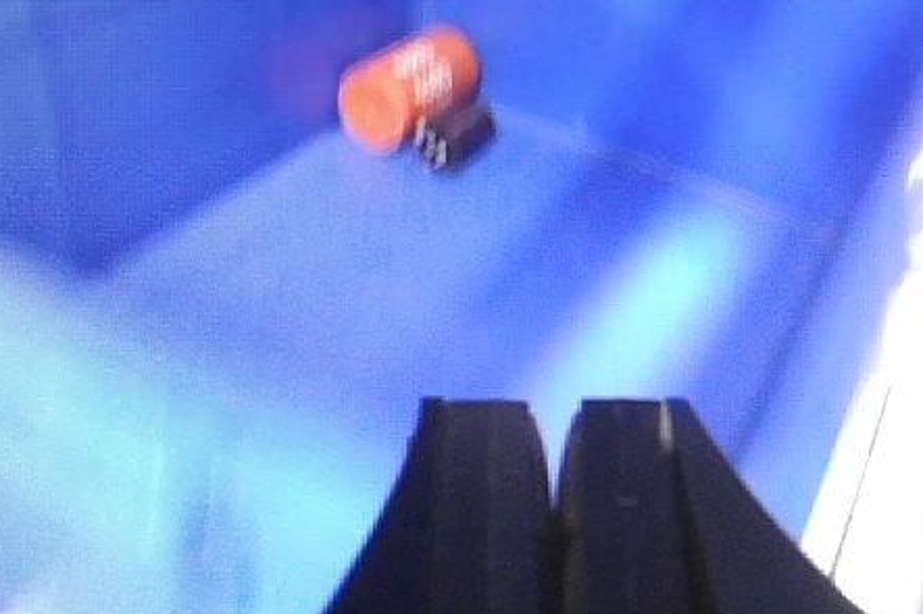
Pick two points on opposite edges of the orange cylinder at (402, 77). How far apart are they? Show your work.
Real size ~ 4.2 cm
Opposite edges: (385, 51), (427, 115)
Apparent size = sqrt((427 - 385)**2 + (115 - 51)**2) = 77 px
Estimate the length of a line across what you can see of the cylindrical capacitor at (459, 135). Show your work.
Real size ~ 4.5 cm
Opposite edges: (419, 149), (494, 123)
Apparent size = sqrt((494 - 419)**2 + (149 - 123)**2) = 79 px
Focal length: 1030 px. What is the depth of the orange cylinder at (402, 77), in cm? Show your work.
Distance = focal length * real size / apparent size = 1030 * 4.2 / 77 = 56.2 cm
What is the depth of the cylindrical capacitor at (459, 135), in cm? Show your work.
Distance = focal length * real size / apparent size = 1030 * 4.5 / 79 = 58.7 cm
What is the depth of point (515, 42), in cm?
59.5
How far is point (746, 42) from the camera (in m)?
0.54
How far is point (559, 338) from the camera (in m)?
0.45
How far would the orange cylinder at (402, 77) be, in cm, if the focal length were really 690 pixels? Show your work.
Distance = focal length * real size / apparent size = 690 * 4.2 / 77 = 37.6 cm
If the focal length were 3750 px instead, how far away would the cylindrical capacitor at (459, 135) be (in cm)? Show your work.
Distance = focal length * real size / apparent size = 3750 * 4.5 / 79 = 213.6 cm
